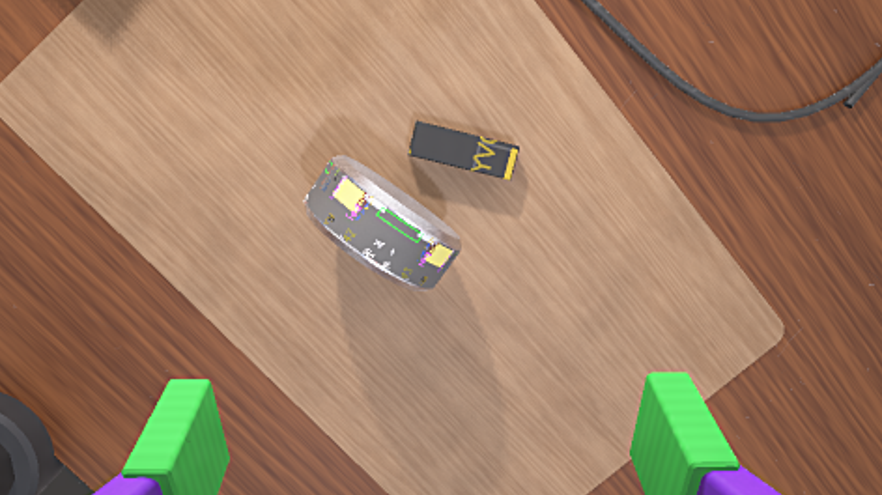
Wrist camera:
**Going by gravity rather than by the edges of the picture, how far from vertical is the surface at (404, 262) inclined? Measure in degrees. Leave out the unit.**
68

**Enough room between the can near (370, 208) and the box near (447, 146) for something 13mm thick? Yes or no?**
yes

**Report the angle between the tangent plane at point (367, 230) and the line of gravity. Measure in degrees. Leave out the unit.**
79

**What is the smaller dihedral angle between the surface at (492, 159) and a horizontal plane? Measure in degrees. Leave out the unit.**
0

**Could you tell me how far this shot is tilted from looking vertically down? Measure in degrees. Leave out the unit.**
12

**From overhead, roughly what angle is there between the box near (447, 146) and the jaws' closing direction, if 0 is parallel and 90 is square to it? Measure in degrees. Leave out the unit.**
15

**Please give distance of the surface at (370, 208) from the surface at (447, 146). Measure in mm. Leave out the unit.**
85

